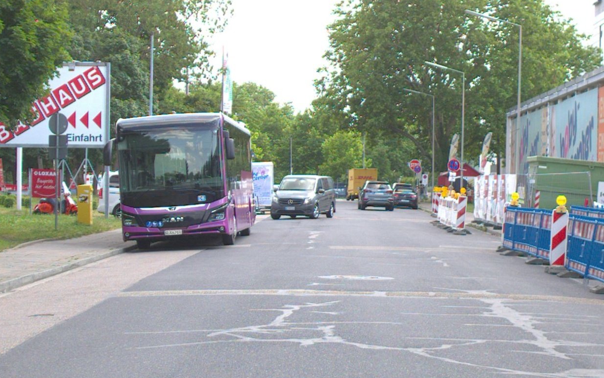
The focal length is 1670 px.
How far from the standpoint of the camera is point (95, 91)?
58339 millimetres

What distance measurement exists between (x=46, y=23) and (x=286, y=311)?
880 inches

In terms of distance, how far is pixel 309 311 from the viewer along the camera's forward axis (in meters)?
19.2

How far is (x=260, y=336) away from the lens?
16.2 m

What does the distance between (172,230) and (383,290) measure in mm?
16730

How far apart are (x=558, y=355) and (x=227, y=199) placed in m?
24.5

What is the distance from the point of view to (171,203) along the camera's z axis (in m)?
39.1

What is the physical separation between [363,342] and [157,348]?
2.00m

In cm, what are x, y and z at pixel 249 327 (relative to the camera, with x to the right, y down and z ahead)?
(-54, 142, 1722)

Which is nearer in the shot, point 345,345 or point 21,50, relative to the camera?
point 345,345

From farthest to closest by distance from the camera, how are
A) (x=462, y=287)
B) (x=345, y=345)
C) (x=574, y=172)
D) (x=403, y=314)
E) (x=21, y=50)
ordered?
(x=574, y=172)
(x=21, y=50)
(x=462, y=287)
(x=403, y=314)
(x=345, y=345)

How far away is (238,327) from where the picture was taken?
1722 centimetres

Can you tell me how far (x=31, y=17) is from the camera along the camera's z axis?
40768mm

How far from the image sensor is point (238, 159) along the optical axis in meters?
39.4

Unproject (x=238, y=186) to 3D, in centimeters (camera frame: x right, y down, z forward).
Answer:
(-150, -7, 3920)

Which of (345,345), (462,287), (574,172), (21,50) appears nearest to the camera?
(345,345)

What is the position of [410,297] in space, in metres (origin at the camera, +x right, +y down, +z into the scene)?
(1.40, 1.39, 21.55)

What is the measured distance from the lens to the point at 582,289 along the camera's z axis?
2523 centimetres

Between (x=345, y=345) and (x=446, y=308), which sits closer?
(x=345, y=345)

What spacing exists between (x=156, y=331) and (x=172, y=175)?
25036mm

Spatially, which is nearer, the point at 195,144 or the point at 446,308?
the point at 446,308

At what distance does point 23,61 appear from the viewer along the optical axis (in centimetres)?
4007

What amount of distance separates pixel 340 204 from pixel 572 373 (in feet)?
187
